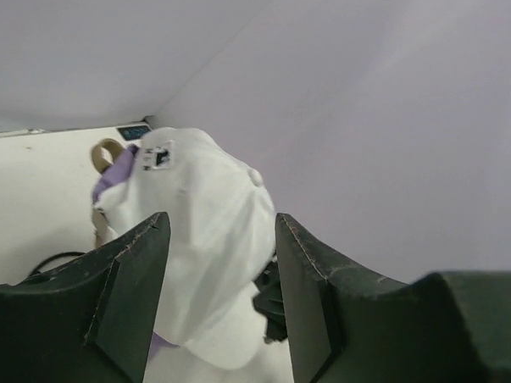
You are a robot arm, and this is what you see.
gripper tip distance to the white brim ... 237 mm
distance, fingertips to the white hat ... 102 mm
